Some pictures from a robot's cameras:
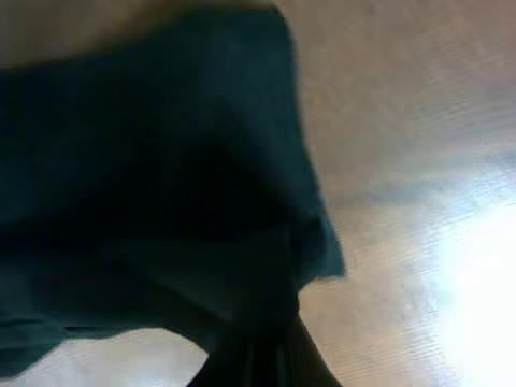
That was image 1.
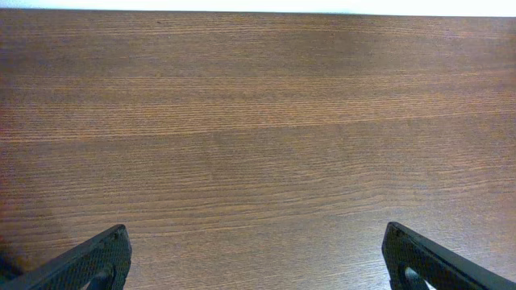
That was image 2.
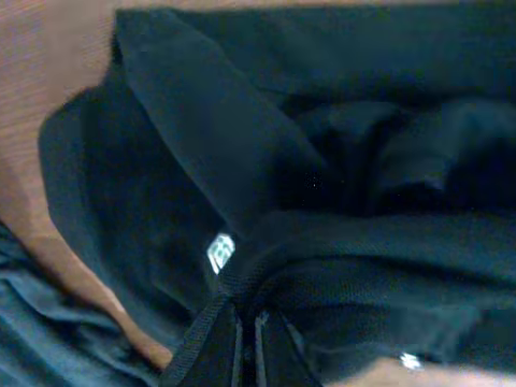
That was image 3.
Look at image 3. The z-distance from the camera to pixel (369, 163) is 0.169 m.
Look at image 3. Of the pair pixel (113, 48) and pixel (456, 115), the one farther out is pixel (113, 48).
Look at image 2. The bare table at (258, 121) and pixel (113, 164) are 0.160 m apart.
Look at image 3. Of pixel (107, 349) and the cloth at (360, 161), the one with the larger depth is pixel (107, 349).
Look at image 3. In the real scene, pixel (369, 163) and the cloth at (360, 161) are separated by 0.004 m, point to point.
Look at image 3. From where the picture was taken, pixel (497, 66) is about 0.168 m away.
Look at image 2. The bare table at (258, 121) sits 0.300 m from the camera.
